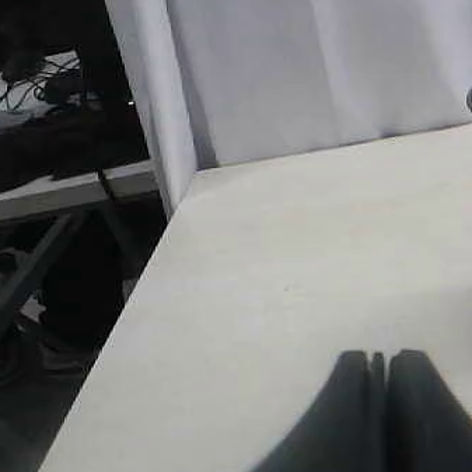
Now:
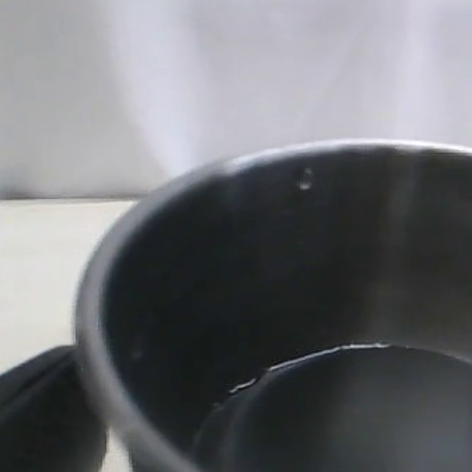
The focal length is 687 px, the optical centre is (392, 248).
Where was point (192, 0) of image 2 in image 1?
[471, 3]
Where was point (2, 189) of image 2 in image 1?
[384, 131]
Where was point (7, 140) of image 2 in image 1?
[385, 102]
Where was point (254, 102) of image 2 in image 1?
out of view
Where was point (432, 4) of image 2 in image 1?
out of view
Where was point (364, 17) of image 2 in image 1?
out of view
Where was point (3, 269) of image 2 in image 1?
[394, 166]
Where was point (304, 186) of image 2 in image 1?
out of view
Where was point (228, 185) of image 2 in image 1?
out of view
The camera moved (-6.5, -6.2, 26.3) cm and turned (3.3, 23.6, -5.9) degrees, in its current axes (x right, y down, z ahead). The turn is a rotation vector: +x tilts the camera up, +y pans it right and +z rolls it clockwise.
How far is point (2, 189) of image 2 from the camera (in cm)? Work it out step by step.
Same point in image 1: (384, 131)
Lens distortion: too large to triangulate
Depth by eye ≈ 37.6 cm
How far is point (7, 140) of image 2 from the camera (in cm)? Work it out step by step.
Same point in image 1: (385, 102)
Lens distortion: too large to triangulate
Depth by eye ≈ 36.3 cm
